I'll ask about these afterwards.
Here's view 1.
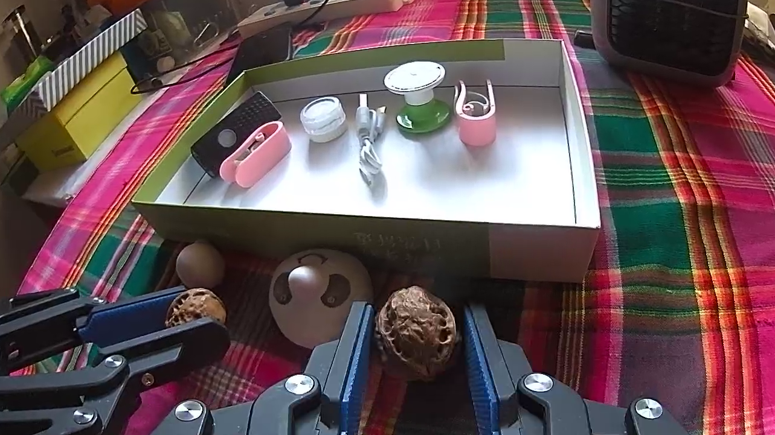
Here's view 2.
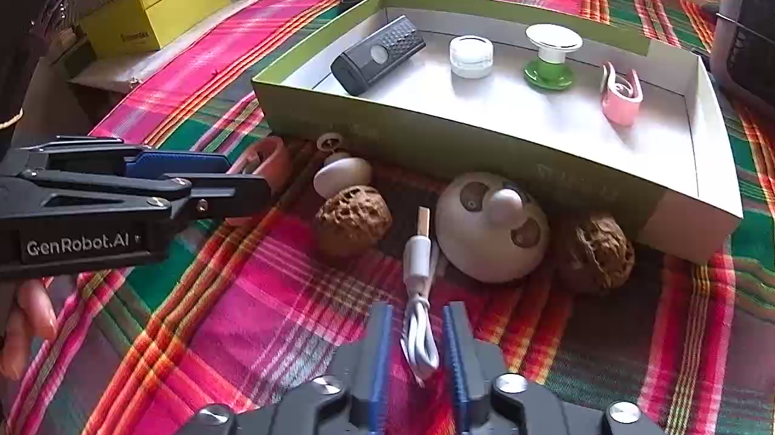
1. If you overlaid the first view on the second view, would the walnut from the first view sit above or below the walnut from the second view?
below
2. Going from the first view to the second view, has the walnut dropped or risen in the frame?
risen
